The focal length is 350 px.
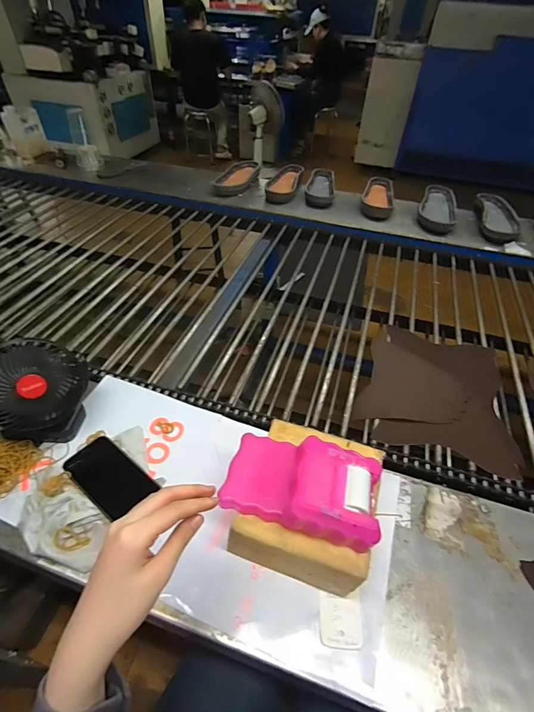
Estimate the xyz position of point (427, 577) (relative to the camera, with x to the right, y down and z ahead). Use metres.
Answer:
(0.220, 0.304, 0.482)

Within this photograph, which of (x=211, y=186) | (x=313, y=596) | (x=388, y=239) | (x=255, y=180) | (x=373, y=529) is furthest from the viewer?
(x=255, y=180)

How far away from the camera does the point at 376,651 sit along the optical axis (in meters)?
0.426

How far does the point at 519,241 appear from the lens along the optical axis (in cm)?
115.8

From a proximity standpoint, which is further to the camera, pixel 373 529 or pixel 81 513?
pixel 81 513

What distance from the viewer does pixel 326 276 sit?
1017 millimetres

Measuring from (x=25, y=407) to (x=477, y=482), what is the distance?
2.447ft

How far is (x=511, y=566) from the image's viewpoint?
0.498 m

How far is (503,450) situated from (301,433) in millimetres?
403

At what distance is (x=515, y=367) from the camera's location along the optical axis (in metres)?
0.785

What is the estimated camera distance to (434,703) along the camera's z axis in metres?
0.397

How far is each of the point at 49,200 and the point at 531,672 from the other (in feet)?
5.734

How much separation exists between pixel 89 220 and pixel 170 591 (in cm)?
125.3

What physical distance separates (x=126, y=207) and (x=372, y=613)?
54.74 inches

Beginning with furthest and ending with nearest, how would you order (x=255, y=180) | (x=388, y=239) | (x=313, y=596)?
1. (x=255, y=180)
2. (x=388, y=239)
3. (x=313, y=596)

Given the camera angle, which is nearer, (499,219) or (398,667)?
(398,667)

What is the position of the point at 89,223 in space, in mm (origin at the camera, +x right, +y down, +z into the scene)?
(-645, -481, 1273)

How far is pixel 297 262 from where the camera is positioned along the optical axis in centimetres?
106.7

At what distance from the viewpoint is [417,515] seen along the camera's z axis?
1.774 feet

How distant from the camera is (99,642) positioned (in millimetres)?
254

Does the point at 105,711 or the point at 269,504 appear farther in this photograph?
the point at 269,504

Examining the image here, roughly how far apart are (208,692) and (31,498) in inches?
14.96

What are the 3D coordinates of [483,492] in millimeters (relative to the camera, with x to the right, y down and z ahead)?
(365, 231, 592)
